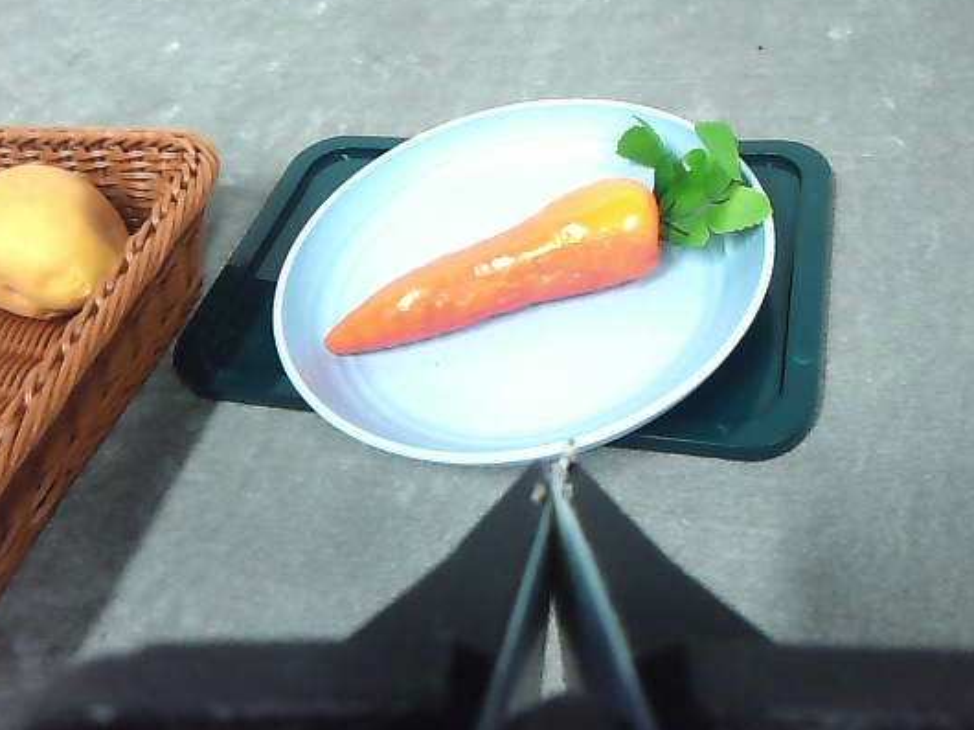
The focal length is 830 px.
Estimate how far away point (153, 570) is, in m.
0.300
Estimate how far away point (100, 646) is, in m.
0.284
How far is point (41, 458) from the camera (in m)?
0.295
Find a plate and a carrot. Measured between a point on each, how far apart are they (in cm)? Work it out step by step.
Plate: pixel (500, 392), depth ≈ 31.2 cm
Carrot: pixel (500, 267), depth ≈ 31.5 cm
Gap in the image plane ≈ 4.7 cm
Depth gap = 31.5 - 31.2 = 0.3 cm
Straight-line distance = sqrt(gap in the image plane^2 + depth gap^2) = sqrt(4.7^2 + 0.3^2) = 4.7 cm
